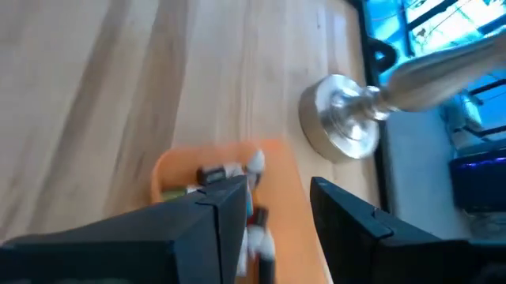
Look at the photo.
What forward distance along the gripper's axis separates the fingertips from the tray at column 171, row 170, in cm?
11.9 centimetres.
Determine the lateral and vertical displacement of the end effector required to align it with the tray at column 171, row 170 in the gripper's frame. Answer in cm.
9.2 centimetres to the left and 5.4 centimetres down.
